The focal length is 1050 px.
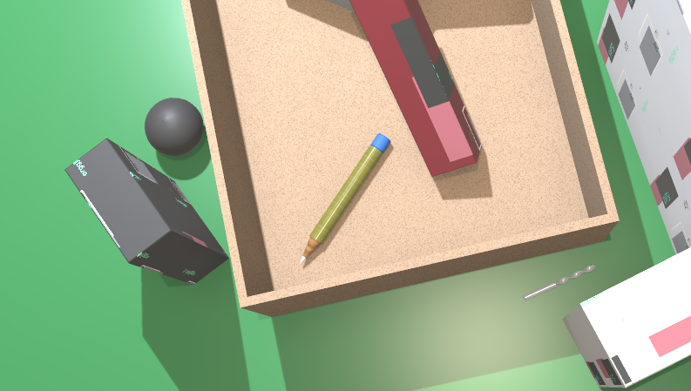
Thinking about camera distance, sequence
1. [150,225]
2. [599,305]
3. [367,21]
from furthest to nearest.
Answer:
[367,21] → [150,225] → [599,305]

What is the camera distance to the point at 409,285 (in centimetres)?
93.1

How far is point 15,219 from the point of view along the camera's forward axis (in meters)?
0.994

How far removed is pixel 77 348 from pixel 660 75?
1.843 ft

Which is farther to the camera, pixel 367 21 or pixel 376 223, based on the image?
pixel 376 223

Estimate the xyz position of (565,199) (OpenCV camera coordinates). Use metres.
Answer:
(0.194, 0.004, 0.925)

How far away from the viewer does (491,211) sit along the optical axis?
932 mm

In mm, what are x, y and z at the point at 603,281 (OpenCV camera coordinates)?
(223, 75, 911)

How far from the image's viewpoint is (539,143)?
3.073 ft

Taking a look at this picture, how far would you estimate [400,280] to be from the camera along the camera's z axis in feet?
2.893

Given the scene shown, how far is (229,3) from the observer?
1.000 meters

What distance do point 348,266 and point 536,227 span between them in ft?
0.553

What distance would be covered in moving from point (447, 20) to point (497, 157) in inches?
5.37

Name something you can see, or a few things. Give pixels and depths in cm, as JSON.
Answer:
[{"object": "ball", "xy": [173, 126], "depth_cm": 93.4}, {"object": "box", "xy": [145, 214], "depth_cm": 79.0}, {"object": "marker", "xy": [346, 194], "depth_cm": 93.8}]

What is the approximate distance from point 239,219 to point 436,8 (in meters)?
0.277

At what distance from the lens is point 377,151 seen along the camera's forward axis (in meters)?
0.941

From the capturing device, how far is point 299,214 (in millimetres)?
955

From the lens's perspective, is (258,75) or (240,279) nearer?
(240,279)
